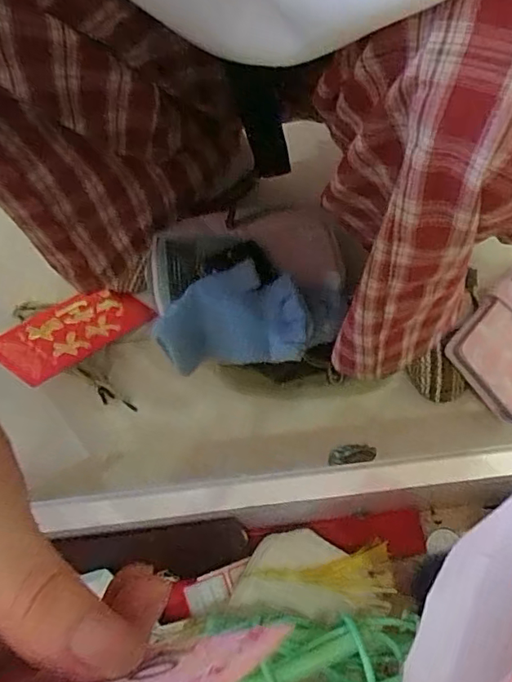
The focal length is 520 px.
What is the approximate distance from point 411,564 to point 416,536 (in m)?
0.018

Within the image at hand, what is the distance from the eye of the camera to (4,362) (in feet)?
1.717

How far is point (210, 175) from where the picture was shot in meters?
0.575

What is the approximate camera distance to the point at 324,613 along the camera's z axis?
30.2 cm

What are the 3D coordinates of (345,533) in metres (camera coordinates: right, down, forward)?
(0.058, 0.125, 0.322)

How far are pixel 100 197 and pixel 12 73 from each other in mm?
149

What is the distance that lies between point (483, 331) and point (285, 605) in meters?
0.332

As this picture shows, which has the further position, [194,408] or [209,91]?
[194,408]

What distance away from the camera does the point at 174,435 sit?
1.821ft

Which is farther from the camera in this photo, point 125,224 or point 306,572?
point 125,224

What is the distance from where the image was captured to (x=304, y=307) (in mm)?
485

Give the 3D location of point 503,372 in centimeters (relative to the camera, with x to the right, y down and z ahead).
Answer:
(24.9, 3.3, 49.7)

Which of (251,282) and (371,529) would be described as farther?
(251,282)

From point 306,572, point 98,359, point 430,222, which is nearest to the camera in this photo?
point 430,222

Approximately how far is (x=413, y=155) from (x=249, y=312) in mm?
293

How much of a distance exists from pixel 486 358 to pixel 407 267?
265mm

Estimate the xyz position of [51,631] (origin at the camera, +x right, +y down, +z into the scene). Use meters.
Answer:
(-0.049, 0.070, 0.125)

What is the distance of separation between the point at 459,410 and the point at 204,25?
0.435 meters

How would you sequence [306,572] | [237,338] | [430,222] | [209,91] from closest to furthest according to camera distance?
[430,222], [306,572], [209,91], [237,338]

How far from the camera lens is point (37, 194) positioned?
1.347 feet

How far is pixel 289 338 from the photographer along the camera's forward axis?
480 mm

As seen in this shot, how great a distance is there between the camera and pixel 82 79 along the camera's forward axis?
0.338 m

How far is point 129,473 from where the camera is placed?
53.2 cm
